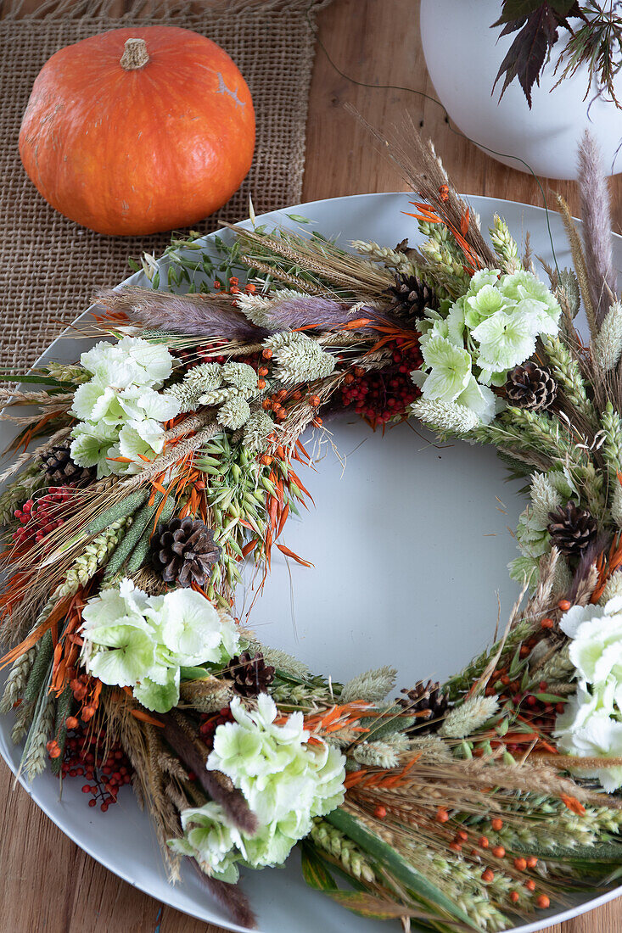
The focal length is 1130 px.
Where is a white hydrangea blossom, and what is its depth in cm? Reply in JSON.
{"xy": [265, 789], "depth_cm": 59.0}
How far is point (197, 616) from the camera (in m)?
0.634
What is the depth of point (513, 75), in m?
0.696
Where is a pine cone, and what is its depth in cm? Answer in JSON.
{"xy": [184, 551], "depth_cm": 66.1}
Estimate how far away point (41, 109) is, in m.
0.806
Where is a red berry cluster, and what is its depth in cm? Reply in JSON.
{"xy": [383, 385], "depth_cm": 73.2}
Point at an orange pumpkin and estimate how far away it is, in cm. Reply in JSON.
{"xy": [139, 131], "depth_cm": 77.8}
